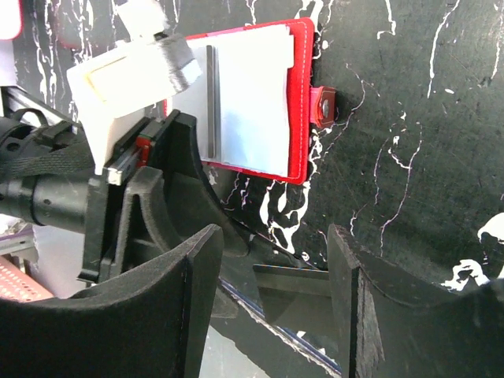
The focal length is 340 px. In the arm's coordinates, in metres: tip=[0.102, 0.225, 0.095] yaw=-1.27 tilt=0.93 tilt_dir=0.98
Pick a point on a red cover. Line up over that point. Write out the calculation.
Red cover: pixel (302, 27)
Going straight down, the gripper lands at: (362, 200)
Gap right in the picture: about -0.040 m
Gap up in the picture: about 0.105 m
Picture right, in the arm's axes = (cos(yaw), sin(yaw)) = (cos(-1.27), sin(-1.27)) = (0.296, -0.955)
Picture up, in the arm's axes = (-sin(yaw), cos(yaw)) = (0.955, 0.296)
Move = gap right * picture right + gap up * picture up = -0.040 * (0.296, -0.955) + 0.105 * (0.955, 0.296) = (0.088, 0.069) m
New position = tip + move = (0.102, 0.225) + (0.088, 0.069) = (0.190, 0.294) m
Length of the move = sqrt(0.088^2 + 0.069^2) = 0.112 m
Lined up before moving (within 0.02 m)? 0.112 >= 0.02, so no
